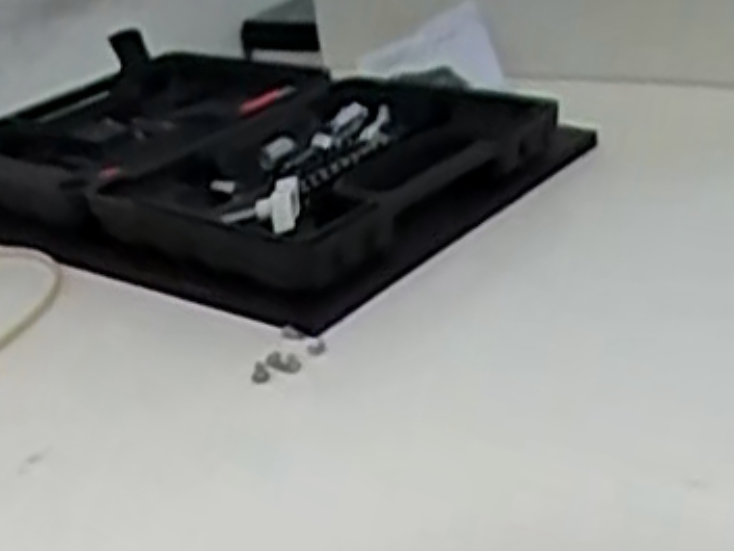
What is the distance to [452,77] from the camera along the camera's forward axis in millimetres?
820

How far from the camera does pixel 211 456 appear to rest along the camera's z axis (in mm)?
484

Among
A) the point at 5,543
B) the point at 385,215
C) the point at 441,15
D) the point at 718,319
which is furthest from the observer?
the point at 718,319

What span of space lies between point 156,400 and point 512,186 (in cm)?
23.6

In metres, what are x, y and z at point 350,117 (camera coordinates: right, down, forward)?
(-0.010, -0.096, 0.719)

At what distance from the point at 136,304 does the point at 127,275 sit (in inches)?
1.34

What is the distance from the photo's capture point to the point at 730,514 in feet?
3.640

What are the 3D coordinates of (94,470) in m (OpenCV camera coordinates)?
(-0.108, 0.077, 0.475)

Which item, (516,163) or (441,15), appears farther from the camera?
(441,15)

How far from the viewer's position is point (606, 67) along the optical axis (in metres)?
0.767

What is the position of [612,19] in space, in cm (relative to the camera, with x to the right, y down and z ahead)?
(13.8, -14.4, 66.4)

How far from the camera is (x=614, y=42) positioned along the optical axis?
2.330 feet

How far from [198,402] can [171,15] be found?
672mm

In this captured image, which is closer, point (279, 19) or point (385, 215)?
point (385, 215)

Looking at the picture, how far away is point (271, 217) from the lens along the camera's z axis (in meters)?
0.565

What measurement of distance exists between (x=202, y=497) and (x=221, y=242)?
0.424 feet

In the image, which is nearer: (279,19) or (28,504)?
(28,504)

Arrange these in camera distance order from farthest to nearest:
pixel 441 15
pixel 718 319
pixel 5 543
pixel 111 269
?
pixel 718 319 > pixel 441 15 > pixel 111 269 > pixel 5 543

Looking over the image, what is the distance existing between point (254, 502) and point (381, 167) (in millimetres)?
199

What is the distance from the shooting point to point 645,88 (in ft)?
2.605

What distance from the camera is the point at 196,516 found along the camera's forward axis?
47.7 cm

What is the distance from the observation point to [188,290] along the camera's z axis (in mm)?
580

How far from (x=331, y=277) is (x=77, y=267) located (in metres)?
0.168
